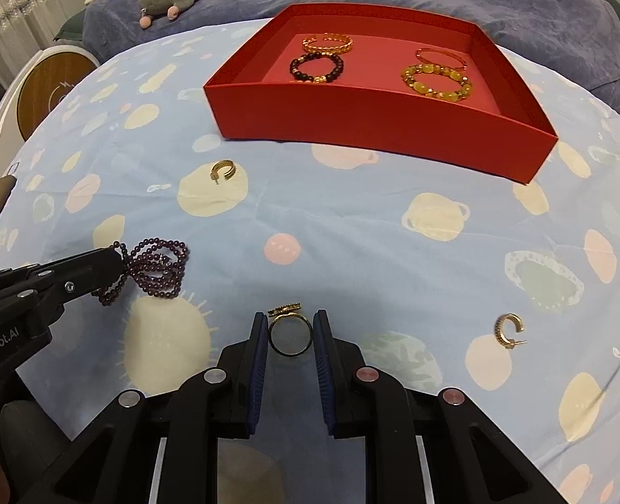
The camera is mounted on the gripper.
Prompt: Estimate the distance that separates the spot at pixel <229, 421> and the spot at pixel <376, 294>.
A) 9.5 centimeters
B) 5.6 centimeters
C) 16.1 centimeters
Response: A

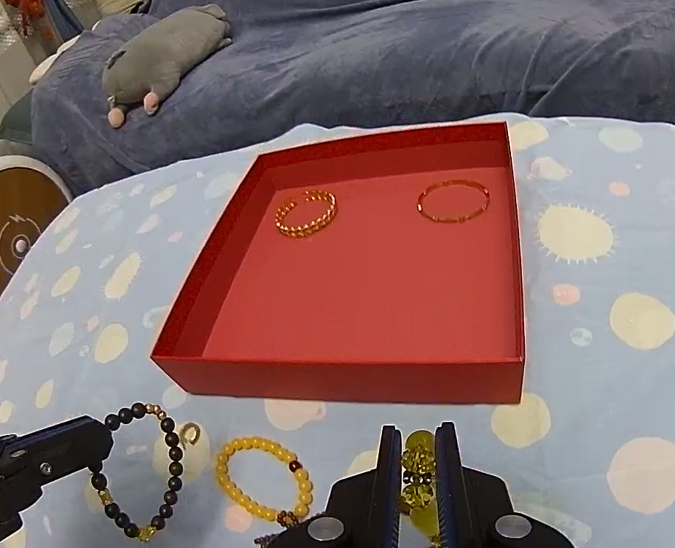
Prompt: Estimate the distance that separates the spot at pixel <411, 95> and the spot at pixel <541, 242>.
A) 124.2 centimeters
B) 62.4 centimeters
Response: B

